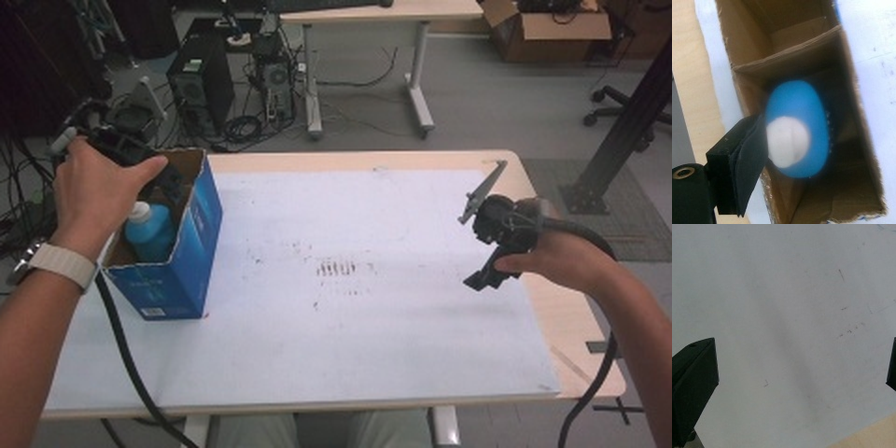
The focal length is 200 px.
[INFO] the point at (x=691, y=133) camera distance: 40 cm
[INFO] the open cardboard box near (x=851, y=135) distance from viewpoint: 31 cm
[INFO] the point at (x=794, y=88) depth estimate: 17 cm
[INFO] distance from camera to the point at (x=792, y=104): 16 cm
